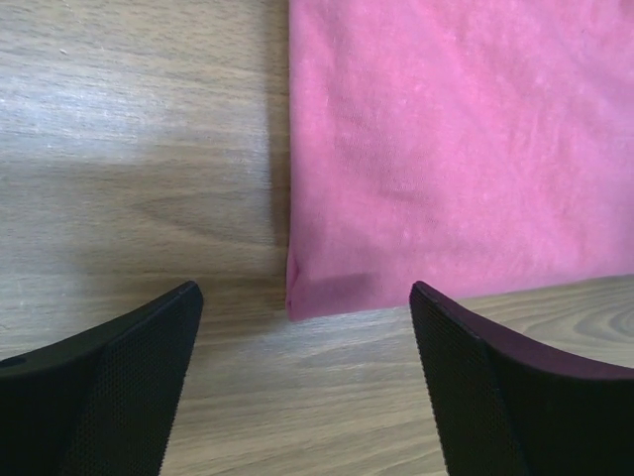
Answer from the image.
> Which lies at a shorter distance from the camera: the spot at pixel <75, 414> or the spot at pixel <265, 344>?
spot at pixel <75, 414>
> Along the viewing direction, how far away is the spot at pixel <323, 379> in centimeters?
18.3
> What distance separates the spot at pixel <330, 317> from the camera in centimeters?
17.8
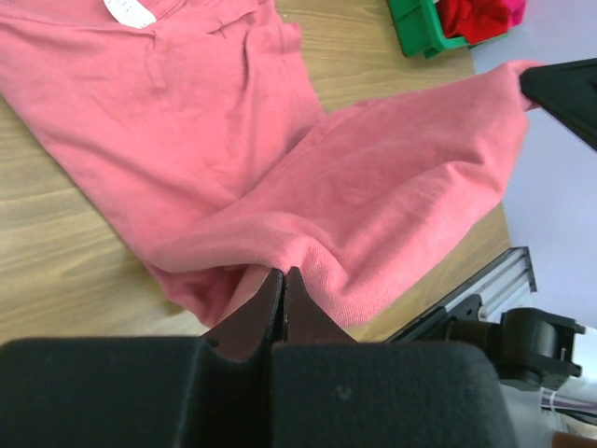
> Which lies at a shorter distance from the camera: the spot at pixel <95, 87> or the spot at pixel <283, 403>?
spot at pixel <283, 403>
> Along the viewing direction, how far away is the spot at pixel <82, 199> in centimeters?
25.0
> What distance separates the spot at pixel <6, 138> from the camera in centimeters?
22.6
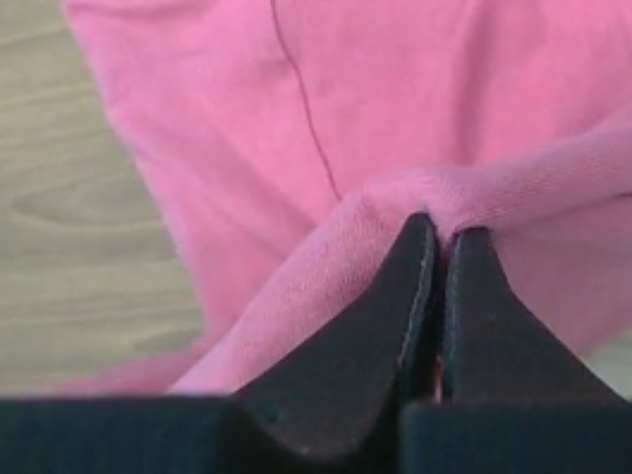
> Which lies at a shorter distance from the camera: the spot at pixel <336, 321> or the spot at pixel <68, 130>?
spot at pixel <336, 321>
> Along the viewing direction, how far away is the spot at pixel <415, 305> in centimeters?
10.8
> What distance separates the spot at pixel <161, 51> from the camera in centimeters?
42.9
